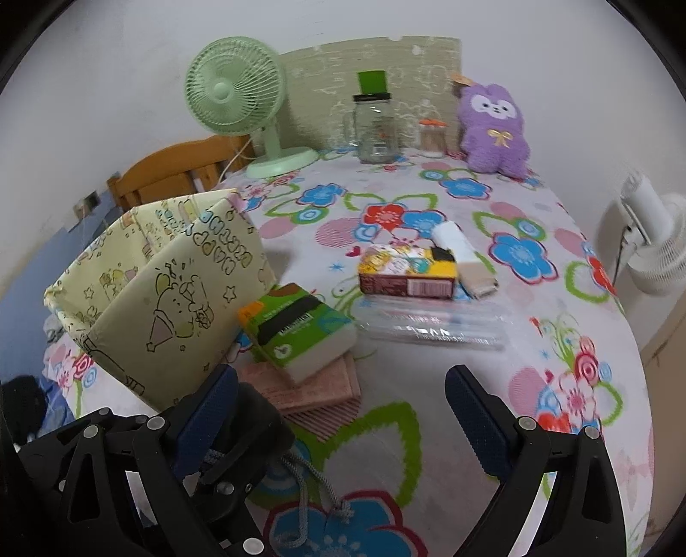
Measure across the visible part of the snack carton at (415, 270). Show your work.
True span ~ 7.1 cm
Opposite edges: (357, 267), (457, 273)
Span in the image = sqrt((457 - 357)**2 + (273 - 267)**2) = 100 px
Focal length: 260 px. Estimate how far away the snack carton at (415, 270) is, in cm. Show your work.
Depth = focal length * true span / span in the image = 260 * 7.1 / 100 = 18.5 cm
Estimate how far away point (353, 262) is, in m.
0.247
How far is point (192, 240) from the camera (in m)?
0.142
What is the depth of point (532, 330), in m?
0.162
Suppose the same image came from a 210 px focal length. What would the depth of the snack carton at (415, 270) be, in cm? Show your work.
Depth = focal length * true span / span in the image = 210 * 7.1 / 100 = 14.9 cm
